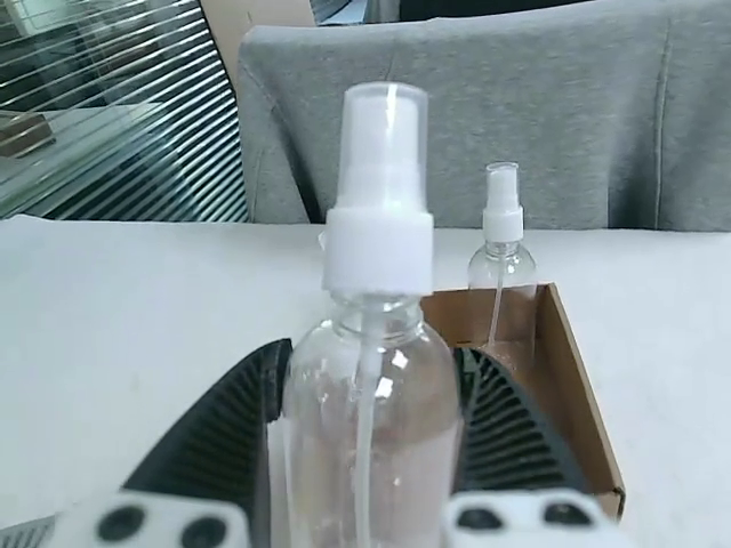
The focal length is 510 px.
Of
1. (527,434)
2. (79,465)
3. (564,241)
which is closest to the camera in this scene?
(527,434)

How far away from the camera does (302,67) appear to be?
47.2 centimetres

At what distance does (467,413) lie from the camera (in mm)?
106

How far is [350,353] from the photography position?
0.115 meters

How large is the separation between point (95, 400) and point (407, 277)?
1.307 feet

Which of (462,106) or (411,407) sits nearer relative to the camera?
(411,407)

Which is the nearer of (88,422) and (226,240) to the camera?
(88,422)

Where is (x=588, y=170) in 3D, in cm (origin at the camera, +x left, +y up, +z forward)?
(-17.9, 8.8, 43.7)

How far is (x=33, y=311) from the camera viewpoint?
0.539 meters

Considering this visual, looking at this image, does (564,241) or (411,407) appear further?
(564,241)

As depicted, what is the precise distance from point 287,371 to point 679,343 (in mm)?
327

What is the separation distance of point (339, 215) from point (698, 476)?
279 millimetres

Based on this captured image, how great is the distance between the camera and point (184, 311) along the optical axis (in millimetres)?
494

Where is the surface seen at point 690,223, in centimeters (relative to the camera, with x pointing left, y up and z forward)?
(-26.8, 4.4, 44.2)

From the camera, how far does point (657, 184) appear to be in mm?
446

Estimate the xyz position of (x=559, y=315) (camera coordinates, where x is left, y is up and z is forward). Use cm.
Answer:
(-11.3, -2.6, 32.0)

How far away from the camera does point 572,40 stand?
38.1 cm

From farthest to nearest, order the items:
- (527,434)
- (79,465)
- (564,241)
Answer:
1. (564,241)
2. (79,465)
3. (527,434)

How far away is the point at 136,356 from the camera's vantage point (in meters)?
0.452

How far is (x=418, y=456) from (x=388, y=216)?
56 millimetres

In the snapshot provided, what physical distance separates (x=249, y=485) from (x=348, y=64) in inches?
16.84

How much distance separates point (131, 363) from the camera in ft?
1.456

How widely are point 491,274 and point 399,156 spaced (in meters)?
0.212
